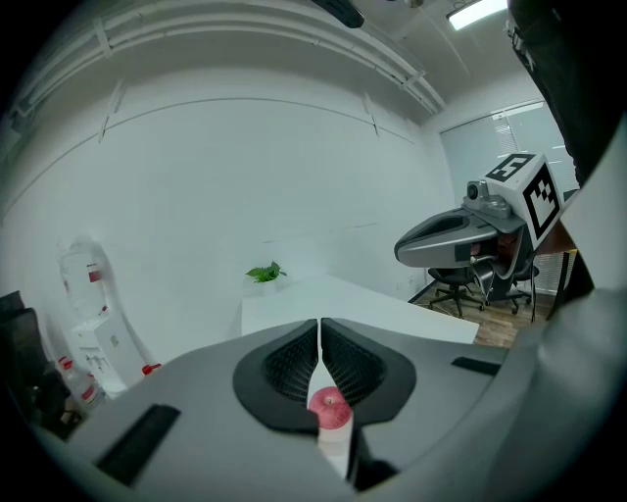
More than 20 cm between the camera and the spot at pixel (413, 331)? yes
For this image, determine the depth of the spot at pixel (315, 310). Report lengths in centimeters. 59.6 cm or so.
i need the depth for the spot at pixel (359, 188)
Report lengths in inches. 45.1 in.
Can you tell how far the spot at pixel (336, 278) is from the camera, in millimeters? Estimated at 923 mm.
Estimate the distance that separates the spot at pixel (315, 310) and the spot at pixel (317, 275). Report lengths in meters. The distance is about 0.440 m.
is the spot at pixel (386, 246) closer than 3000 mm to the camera yes
